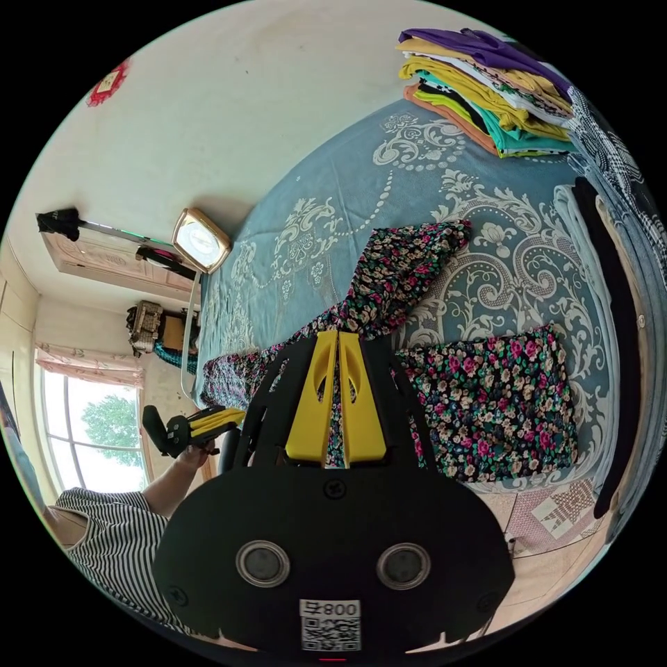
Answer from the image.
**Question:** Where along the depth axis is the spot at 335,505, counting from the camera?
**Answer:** Somewhere near 4.1 cm.

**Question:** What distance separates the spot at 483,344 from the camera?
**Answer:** I'd say 24.2 cm.

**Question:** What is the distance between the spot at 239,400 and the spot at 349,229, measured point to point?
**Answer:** Close to 72.8 cm.

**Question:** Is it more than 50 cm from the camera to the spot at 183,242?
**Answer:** yep

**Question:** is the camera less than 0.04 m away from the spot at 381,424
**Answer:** nope

